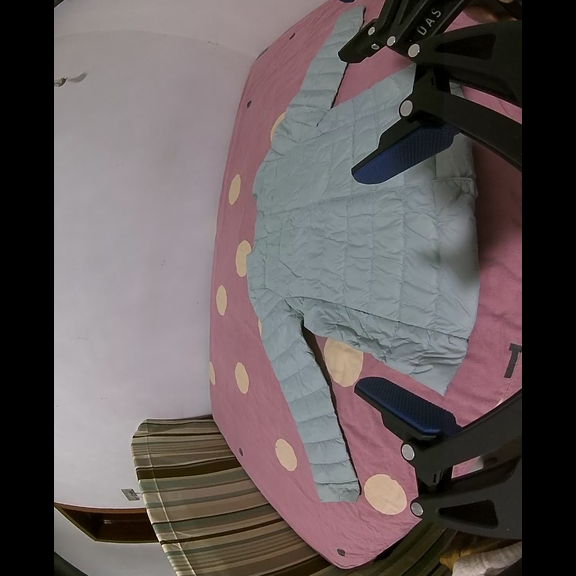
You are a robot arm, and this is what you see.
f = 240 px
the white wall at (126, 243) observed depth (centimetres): 74.2
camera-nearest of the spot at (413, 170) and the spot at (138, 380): spot at (413, 170)
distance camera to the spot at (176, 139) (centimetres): 73.9
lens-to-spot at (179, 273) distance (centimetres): 88.6
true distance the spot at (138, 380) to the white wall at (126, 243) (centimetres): 58.0
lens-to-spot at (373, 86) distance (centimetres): 29.6
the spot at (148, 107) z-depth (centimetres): 62.8
